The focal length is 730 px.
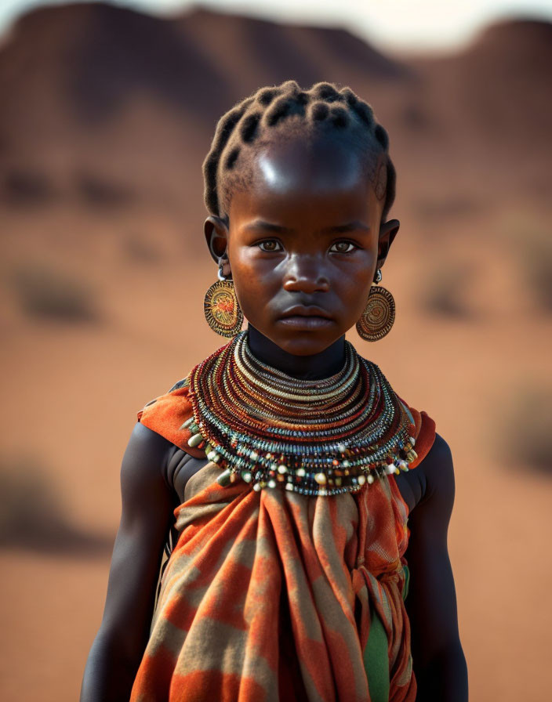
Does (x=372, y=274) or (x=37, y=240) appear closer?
(x=372, y=274)

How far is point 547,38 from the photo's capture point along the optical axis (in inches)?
687

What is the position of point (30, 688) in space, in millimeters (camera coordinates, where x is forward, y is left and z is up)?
(4418, 1497, -2056)

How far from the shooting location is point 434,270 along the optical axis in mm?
11516

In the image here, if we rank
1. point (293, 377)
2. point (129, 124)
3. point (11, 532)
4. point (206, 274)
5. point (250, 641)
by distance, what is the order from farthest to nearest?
point (129, 124) > point (206, 274) > point (11, 532) > point (293, 377) > point (250, 641)

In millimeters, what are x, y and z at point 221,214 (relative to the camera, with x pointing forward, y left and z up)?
(1546, 116, 292)

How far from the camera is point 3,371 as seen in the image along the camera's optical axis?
9.14m

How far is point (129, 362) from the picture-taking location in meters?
9.02

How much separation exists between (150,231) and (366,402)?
1164cm

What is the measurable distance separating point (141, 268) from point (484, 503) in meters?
7.16

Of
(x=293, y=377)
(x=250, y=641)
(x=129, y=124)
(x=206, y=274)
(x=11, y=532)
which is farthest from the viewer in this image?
(x=129, y=124)

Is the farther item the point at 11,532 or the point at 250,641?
the point at 11,532

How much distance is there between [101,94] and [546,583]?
13149 millimetres

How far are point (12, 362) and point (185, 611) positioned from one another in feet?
28.3

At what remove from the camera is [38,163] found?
13.8 m

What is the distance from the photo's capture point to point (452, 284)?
36.8ft

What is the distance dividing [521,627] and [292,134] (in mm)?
4812

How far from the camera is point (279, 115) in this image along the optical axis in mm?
1419

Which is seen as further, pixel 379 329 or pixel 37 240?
pixel 37 240

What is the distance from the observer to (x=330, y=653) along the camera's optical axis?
1318 millimetres

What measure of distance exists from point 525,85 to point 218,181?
17.1 m

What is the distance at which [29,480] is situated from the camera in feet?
22.8

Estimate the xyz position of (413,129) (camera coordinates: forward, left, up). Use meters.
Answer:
(15.19, -2.88, 4.64)
